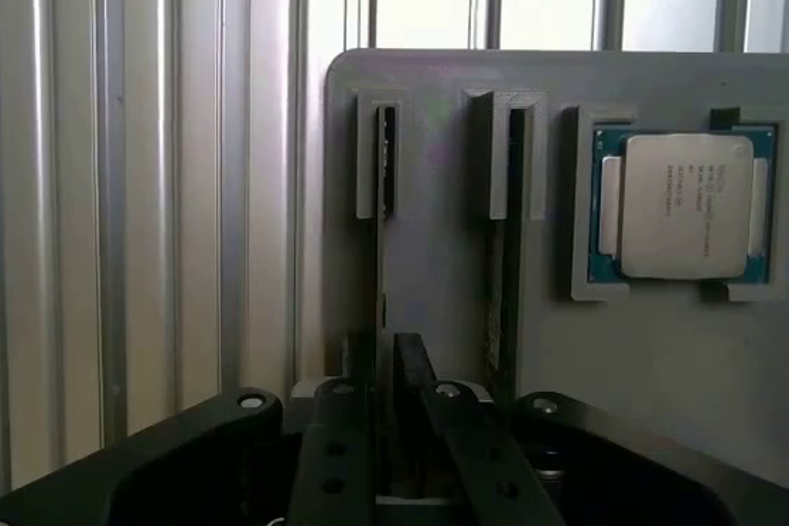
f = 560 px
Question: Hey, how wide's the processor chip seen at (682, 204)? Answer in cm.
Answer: 3.8 cm

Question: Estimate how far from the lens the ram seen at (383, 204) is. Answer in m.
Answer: 0.153 m

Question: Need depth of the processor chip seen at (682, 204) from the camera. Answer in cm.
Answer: 15.9 cm

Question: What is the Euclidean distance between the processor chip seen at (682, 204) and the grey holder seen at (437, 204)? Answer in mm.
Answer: 70 mm

